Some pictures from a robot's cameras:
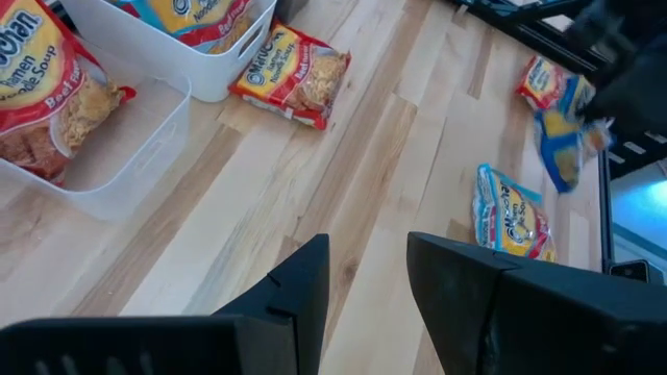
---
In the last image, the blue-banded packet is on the right.
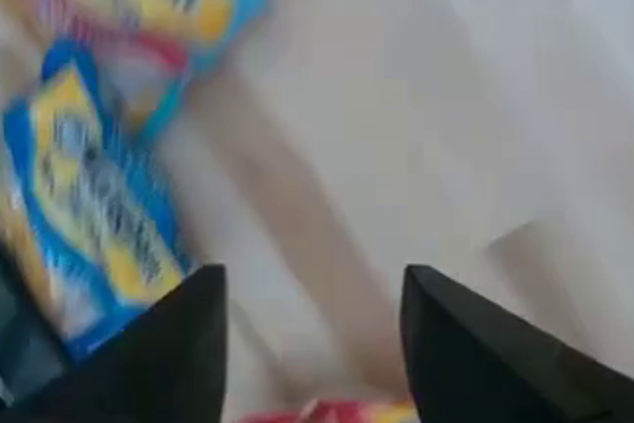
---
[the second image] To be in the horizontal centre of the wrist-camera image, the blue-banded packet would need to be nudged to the right.
